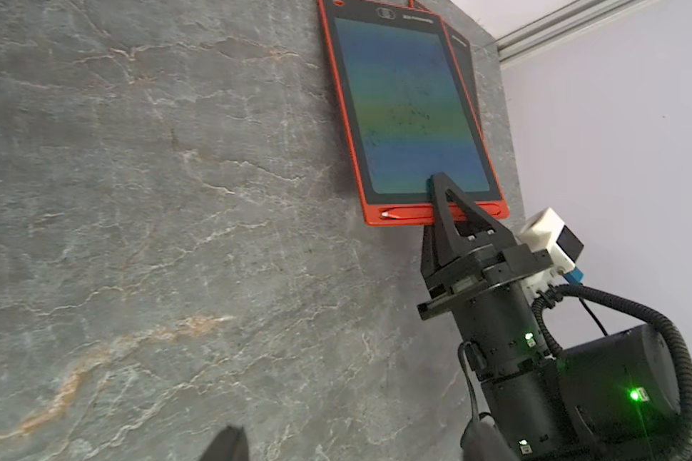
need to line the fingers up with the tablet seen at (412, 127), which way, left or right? Right.
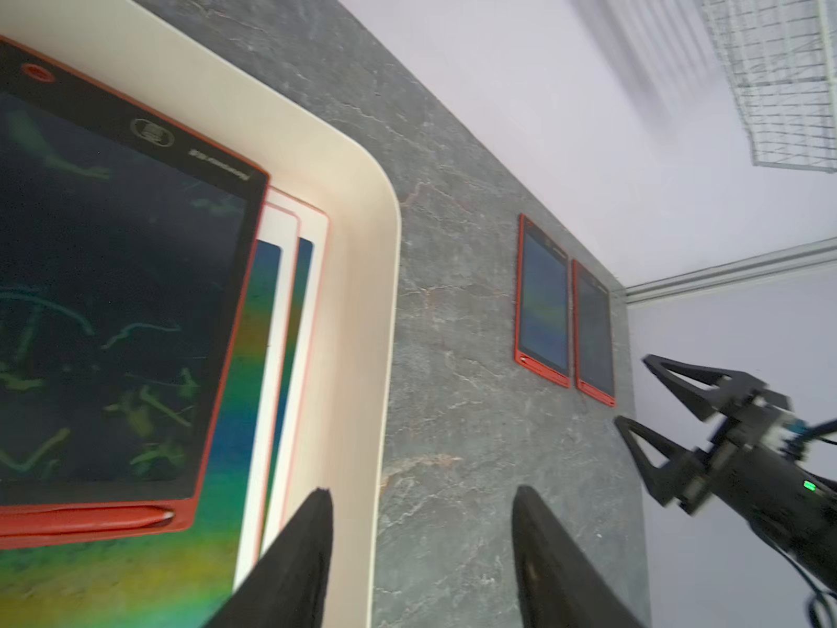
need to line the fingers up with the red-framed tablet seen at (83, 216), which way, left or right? Left.
